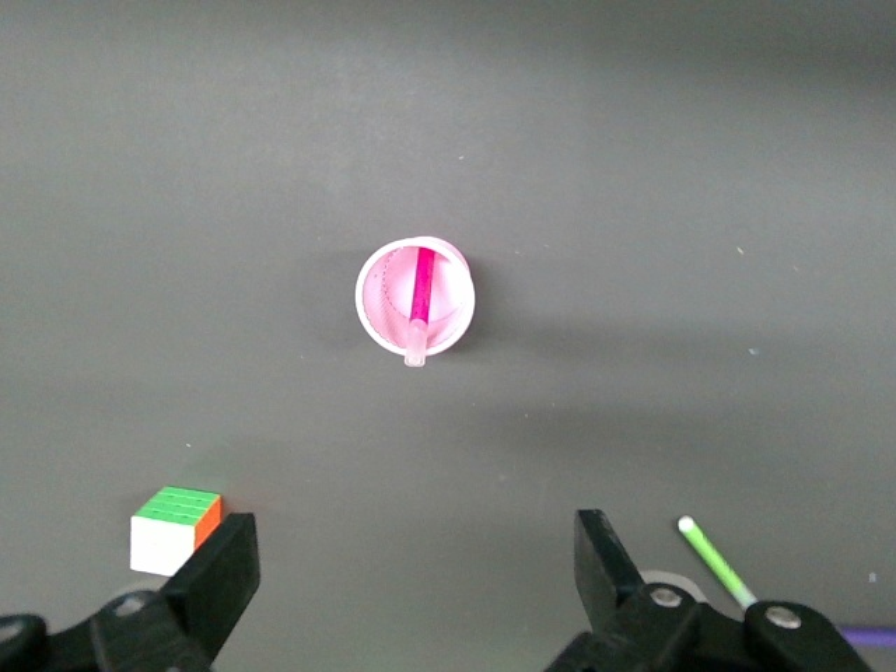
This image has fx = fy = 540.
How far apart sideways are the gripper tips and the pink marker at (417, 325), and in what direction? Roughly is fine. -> Approximately 2 cm to the left.
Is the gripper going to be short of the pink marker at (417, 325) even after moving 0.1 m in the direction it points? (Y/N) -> Y
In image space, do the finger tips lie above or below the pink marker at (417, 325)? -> In the camera image, the finger tips are below the pink marker at (417, 325).
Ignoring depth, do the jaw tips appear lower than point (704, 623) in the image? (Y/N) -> N.
